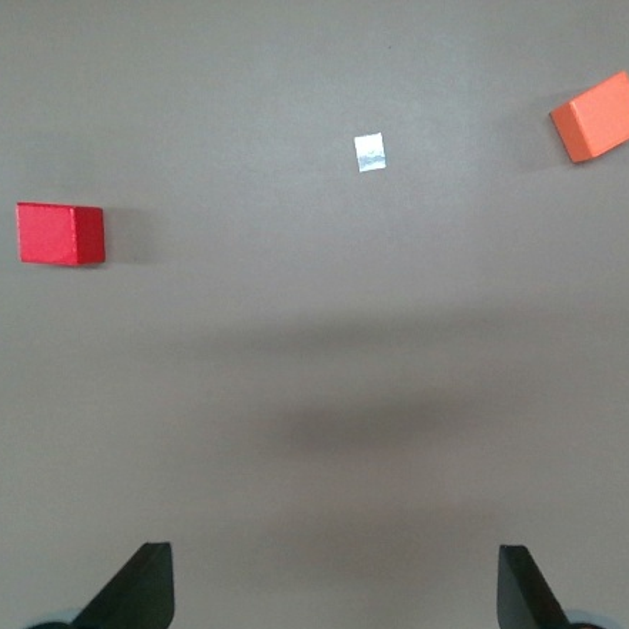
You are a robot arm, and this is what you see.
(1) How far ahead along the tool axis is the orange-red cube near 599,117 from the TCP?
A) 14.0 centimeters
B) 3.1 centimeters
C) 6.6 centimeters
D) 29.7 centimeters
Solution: D) 29.7 centimeters
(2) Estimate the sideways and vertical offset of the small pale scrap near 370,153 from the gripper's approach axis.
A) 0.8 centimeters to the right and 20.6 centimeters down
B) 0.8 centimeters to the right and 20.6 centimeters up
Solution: B) 0.8 centimeters to the right and 20.6 centimeters up
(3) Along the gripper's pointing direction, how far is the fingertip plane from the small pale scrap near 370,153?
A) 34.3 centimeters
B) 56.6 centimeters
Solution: A) 34.3 centimeters
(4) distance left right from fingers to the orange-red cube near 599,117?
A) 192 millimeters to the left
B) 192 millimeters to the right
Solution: B) 192 millimeters to the right
